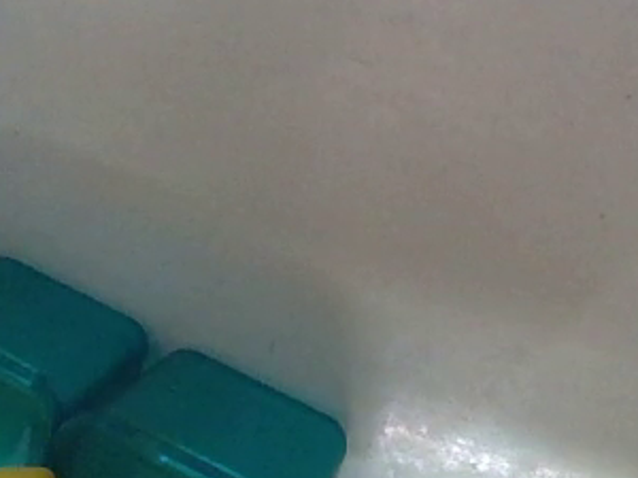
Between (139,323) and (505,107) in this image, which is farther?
(139,323)

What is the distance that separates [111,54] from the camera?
10.0 centimetres

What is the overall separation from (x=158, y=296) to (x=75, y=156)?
0.02 metres

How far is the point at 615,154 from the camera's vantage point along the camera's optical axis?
8.4 centimetres

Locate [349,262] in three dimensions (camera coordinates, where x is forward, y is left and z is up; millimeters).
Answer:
(98, -4, -3)

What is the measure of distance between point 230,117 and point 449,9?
2.8cm

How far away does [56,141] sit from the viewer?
107mm

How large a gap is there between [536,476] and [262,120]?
2.07 inches

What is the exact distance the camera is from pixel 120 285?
0.11 m

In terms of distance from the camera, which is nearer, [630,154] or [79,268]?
[630,154]

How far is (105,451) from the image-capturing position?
91mm

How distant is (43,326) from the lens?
0.334 feet

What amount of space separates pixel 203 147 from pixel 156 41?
0.01 meters

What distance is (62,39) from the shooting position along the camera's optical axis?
0.10 m

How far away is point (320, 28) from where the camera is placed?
9.1 cm

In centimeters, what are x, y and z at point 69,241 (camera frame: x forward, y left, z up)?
(11.0, 3.3, 0.0)

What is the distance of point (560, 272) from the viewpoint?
0.09 m

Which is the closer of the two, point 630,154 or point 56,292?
point 630,154

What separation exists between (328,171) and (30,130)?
4.0 centimetres

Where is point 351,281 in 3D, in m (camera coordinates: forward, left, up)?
(0.098, -0.004, -0.005)
